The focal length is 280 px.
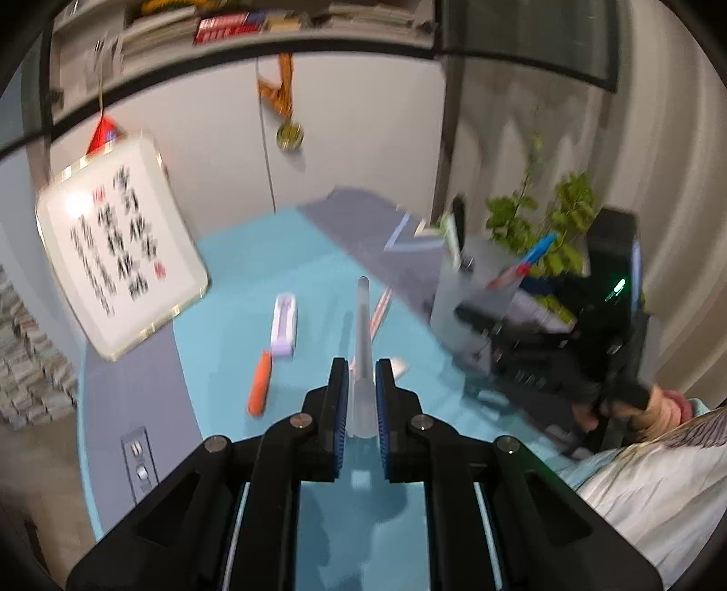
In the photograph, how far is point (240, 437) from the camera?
19.8 centimetres

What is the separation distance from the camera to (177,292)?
0.958ft

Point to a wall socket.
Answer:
(139, 459)

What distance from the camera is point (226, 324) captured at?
28.7 cm

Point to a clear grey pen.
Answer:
(362,346)

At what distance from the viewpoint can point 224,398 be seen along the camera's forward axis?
0.224 meters

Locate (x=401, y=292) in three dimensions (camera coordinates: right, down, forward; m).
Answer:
(0.044, -0.006, 0.328)

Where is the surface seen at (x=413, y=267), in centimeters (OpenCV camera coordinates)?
(6.4, -3.8, 36.1)

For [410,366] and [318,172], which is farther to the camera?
[318,172]

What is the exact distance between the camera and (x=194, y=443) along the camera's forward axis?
0.615ft

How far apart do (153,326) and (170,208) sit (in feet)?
0.485

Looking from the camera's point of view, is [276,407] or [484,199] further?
[484,199]

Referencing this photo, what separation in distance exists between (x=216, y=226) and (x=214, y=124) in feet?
0.805

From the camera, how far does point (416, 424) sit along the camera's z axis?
3.02 inches

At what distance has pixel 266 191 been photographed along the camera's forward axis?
606 millimetres

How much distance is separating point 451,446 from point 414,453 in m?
0.011

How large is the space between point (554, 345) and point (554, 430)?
10.8 centimetres

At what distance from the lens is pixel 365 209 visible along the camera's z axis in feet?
1.564

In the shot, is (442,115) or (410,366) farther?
(442,115)
